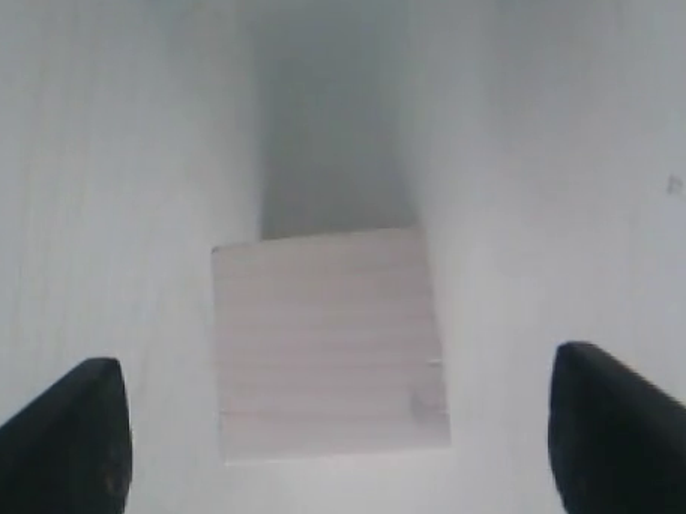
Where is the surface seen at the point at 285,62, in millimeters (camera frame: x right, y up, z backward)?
(-14, 48, -181)

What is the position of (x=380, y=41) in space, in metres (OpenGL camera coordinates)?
(0.009, 0.053, -0.178)

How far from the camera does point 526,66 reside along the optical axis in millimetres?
173

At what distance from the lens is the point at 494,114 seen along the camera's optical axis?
0.173m

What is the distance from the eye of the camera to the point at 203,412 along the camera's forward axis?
17.4 centimetres

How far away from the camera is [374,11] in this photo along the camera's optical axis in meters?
0.179

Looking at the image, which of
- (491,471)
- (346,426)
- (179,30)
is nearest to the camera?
(346,426)

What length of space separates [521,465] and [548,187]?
6.1 cm

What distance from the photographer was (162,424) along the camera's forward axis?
175 millimetres

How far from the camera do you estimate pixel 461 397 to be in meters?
0.167

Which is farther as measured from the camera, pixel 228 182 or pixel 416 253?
pixel 228 182

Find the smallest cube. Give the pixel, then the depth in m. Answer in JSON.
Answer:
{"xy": [329, 341], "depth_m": 0.132}

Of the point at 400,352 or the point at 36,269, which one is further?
the point at 36,269

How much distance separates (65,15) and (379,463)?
13.7 cm

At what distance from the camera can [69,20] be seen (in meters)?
0.190

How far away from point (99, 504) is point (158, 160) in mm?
95

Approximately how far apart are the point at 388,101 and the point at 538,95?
35 mm

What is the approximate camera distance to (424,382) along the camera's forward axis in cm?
13.0
